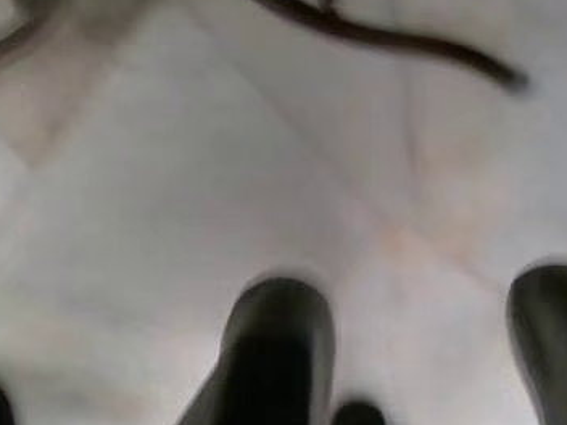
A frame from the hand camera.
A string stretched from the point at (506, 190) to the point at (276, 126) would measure 24.1 cm.
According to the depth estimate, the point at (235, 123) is 67.8 cm from the camera.
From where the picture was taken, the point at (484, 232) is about 63.0 cm away.
